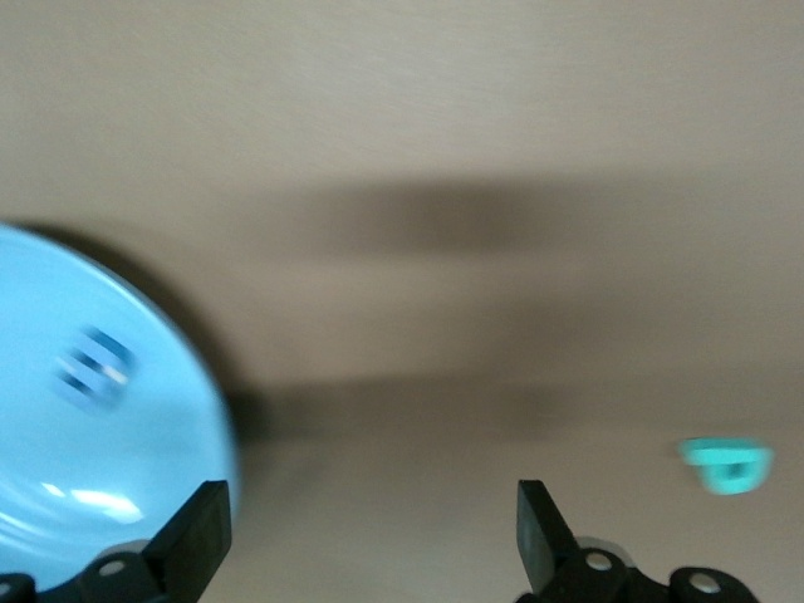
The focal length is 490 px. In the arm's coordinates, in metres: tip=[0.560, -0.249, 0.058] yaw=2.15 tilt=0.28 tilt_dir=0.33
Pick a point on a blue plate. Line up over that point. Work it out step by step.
Blue plate: at (116, 427)
Spot straight below the gripper: (392, 392)
Gap right in the image ≈ -0.133 m
Gap up in the image ≈ -0.017 m
Image right, in the arm's axes = (cos(yaw), sin(yaw)) = (cos(2.15), sin(2.15)) = (-0.547, 0.837)
Image up, in the arm's axes = (-sin(yaw), cos(yaw)) = (-0.837, -0.547)
Move = gap right · image right + gap up · image up = -0.133 · (-0.547, 0.837) + (-0.017) · (-0.837, -0.547) = (0.087, -0.102) m
Goal = tip + move = (0.560, -0.249) + (0.087, -0.102) = (0.647, -0.351) m
Distance to move = √(0.087² + (-0.102)²) = 0.134 m
Lined up already (within 0.02 m)? 0.134 ≥ 0.02, so no
